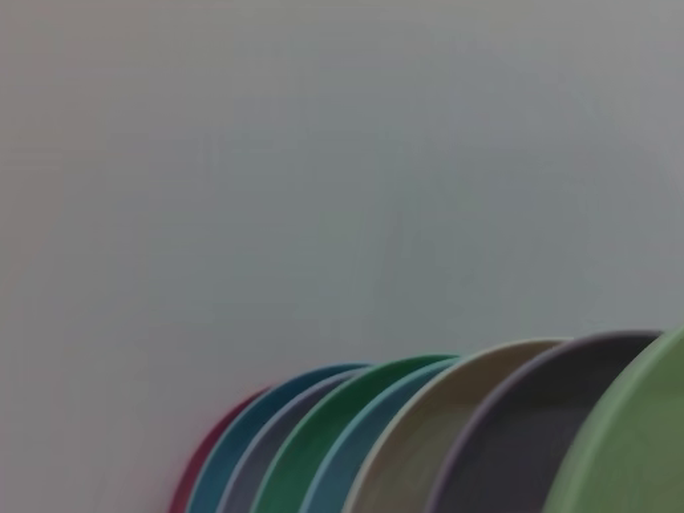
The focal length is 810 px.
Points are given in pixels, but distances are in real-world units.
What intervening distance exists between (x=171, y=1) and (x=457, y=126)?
0.185 m

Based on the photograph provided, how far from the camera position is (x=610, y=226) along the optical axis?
1.681ft

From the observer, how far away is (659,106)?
53.3 cm

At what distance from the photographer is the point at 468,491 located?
0.222 meters

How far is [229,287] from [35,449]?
0.134 metres

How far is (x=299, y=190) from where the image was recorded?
0.481 m

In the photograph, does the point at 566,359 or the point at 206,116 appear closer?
the point at 566,359

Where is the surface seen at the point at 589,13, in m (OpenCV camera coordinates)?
(0.157, -0.155, 0.533)

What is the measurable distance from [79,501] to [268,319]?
140 mm

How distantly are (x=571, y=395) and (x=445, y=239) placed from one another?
253 millimetres

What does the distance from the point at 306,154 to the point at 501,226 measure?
0.416 ft

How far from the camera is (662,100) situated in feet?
1.751

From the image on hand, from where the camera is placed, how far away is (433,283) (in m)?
0.484

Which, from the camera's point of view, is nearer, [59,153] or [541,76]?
[59,153]

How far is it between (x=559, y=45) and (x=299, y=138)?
0.590ft

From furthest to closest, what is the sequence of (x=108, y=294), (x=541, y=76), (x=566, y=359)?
(x=541, y=76) → (x=108, y=294) → (x=566, y=359)

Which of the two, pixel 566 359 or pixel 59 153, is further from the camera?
pixel 59 153

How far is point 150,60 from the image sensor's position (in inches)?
18.21

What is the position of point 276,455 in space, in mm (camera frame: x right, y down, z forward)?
(-24, 75, 302)

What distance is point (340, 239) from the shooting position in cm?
48.1

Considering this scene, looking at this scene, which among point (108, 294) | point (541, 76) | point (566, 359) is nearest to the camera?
point (566, 359)

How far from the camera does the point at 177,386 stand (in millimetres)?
441

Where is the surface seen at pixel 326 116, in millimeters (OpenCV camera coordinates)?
(-10, -84, 489)
